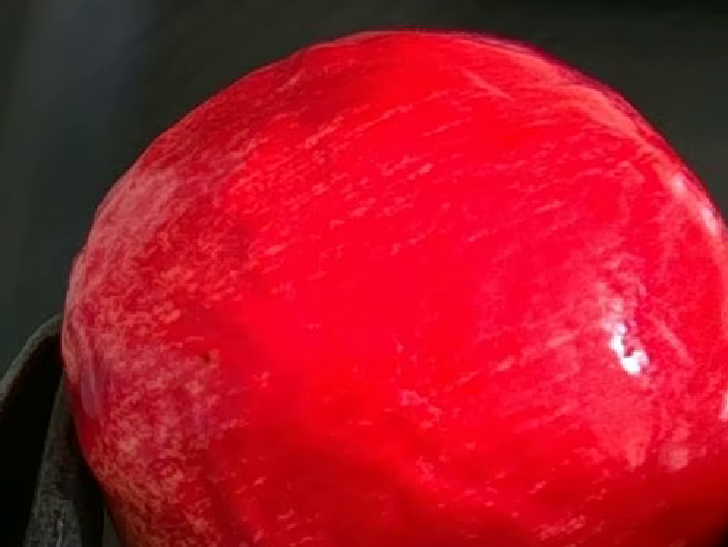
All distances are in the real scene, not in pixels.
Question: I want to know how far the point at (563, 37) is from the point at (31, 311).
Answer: It's about 17.2 centimetres.

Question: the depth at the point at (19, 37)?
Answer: I'd say 27.5 centimetres.

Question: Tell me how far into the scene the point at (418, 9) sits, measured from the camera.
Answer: I'd say 29.9 centimetres.

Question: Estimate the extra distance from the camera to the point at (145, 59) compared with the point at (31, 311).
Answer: I'd say 4.4 centimetres.

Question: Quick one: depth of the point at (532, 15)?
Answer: It's about 29.6 centimetres away.

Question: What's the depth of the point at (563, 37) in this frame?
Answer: About 29.1 centimetres from the camera.

